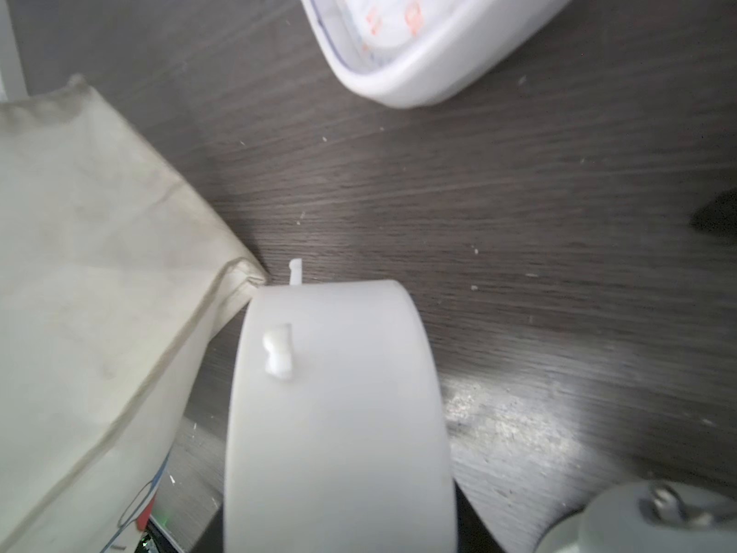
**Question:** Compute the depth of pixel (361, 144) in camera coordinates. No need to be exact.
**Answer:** 14 cm.

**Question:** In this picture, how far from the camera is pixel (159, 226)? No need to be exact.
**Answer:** 17 cm.

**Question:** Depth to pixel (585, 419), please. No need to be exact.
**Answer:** 12 cm.

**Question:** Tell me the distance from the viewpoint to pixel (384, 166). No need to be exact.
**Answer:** 14 cm.

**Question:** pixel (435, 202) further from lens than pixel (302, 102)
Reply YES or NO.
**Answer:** NO.

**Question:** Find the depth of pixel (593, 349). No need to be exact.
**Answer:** 11 cm.

